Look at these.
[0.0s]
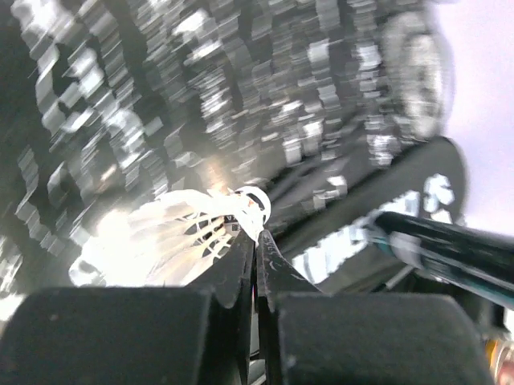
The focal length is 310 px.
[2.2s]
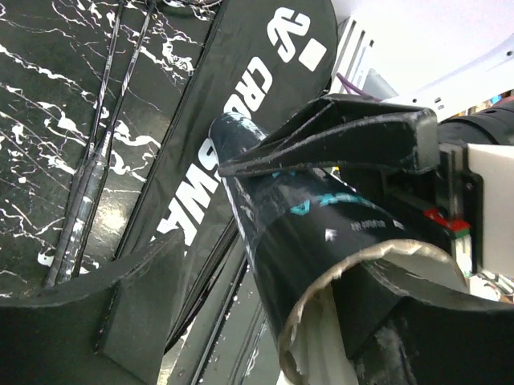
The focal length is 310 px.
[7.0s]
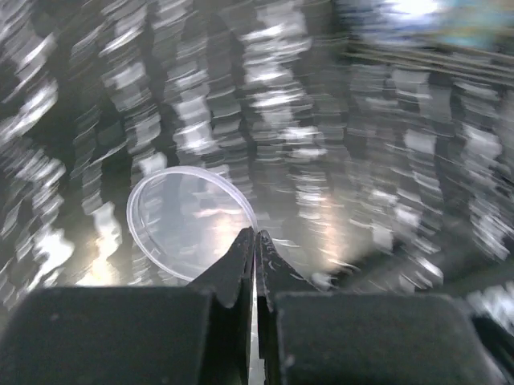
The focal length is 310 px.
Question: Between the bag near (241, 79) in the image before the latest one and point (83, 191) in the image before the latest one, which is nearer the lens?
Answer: point (83, 191) in the image before the latest one

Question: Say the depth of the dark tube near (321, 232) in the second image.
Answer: 111 mm

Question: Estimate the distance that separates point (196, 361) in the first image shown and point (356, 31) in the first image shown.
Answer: 543 mm

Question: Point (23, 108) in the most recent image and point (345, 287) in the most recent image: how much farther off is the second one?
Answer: 107 mm

